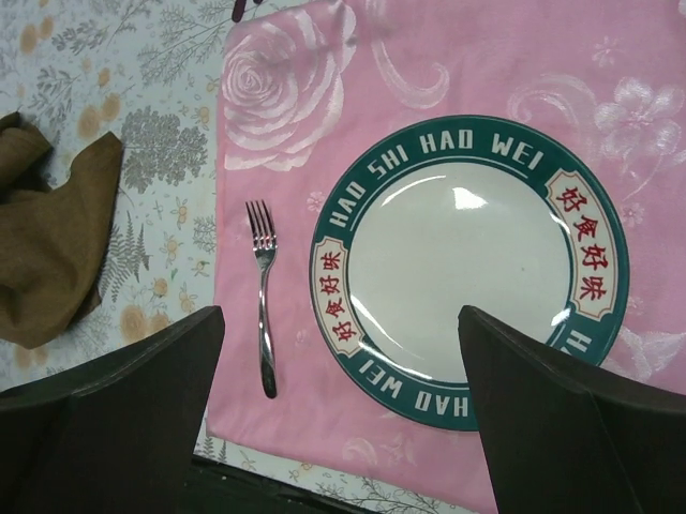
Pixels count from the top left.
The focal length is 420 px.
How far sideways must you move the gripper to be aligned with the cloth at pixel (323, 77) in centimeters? Estimate: 1.6 centimeters to the left.
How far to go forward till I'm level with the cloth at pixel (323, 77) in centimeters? 24.0 centimeters ahead.
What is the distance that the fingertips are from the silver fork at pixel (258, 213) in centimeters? 22.5 centimeters.
